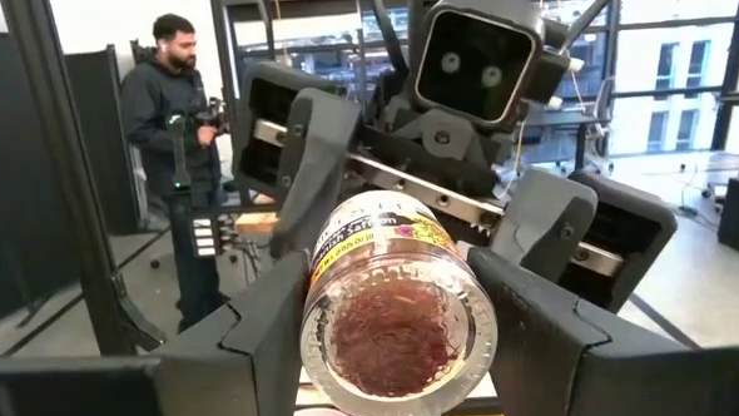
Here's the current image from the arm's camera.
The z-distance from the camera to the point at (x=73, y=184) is 0.5 m.
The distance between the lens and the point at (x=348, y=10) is 4.5 m.
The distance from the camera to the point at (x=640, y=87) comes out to 4.4 m.
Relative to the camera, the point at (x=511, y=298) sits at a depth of 0.1 m.
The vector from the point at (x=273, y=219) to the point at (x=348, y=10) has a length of 3.7 m.
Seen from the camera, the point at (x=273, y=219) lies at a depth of 1.6 m.
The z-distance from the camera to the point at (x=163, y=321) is 2.4 m.
